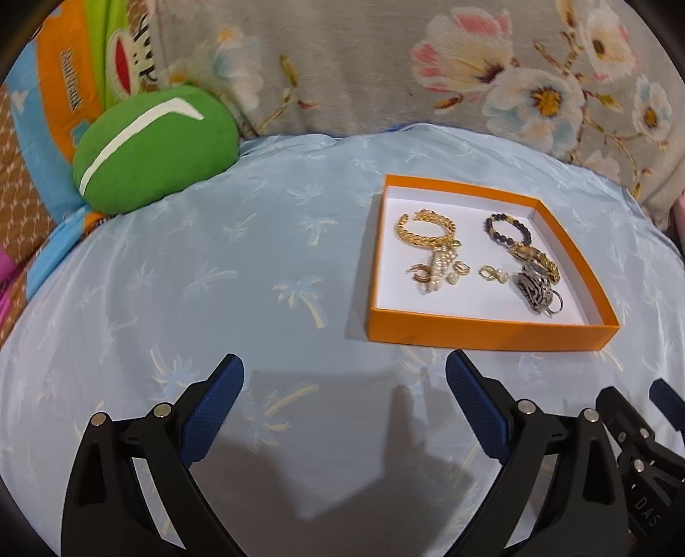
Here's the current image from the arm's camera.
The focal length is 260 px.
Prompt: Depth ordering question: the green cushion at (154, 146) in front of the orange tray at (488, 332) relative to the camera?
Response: No.

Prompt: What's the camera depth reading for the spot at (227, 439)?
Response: 11.4 cm.

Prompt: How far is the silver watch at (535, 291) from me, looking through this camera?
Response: 17.3 cm.

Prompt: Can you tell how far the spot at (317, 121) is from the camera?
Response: 44.1 cm.

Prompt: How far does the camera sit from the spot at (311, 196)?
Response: 31.6 cm.

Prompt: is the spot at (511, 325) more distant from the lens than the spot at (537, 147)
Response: No.

